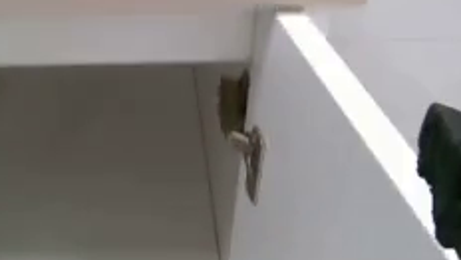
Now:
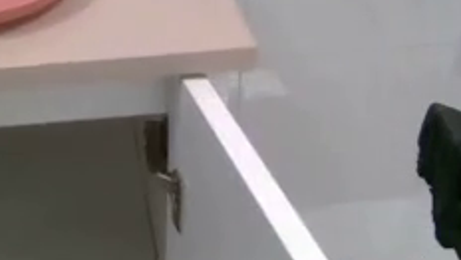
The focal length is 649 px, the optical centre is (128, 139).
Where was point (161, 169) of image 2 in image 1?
[237, 128]
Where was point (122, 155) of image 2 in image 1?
[184, 129]
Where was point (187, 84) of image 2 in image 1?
[281, 19]
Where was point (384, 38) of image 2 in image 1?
out of view
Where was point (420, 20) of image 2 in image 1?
out of view
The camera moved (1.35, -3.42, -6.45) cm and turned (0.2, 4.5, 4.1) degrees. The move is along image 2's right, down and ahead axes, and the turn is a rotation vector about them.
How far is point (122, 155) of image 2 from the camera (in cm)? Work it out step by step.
Match in image 1: (184, 129)
Lens distortion: small
Without the rotation = (184, 129) rotated by (-0.2, -4.5, -4.1) degrees = (132, 129)
Disparity in y = 129 - 155 = -26 px
Pixels from centre = 129 - 139 = -10 px
Depth = (focal length * move down - pixels from centre * move ahead) / disparity = (649 * (-3.42) - (-10) * (-6.45)) / (-26) = (-2219.58 - 64.5) / (-26) = -2284.08 / (-26) = 87.8 cm
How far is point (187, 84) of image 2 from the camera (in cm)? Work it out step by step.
Match in image 1: (281, 19)
Lens distortion: small
Without the rotation = (281, 19) rotated by (-0.2, -4.5, -4.1) degrees = (219, 14)
Disparity in y = 14 - 84 = -70 px
Pixels from centre = 14 - 139 = -125 px
Depth = (focal length * move down - pixels from centre * move ahead) / disparity = (649 * (-3.42) - (-125) * (-6.45)) / (-70) = (-2219.58 - 806.25) / (-70) = -3025.83 / (-70) = 43.2 cm
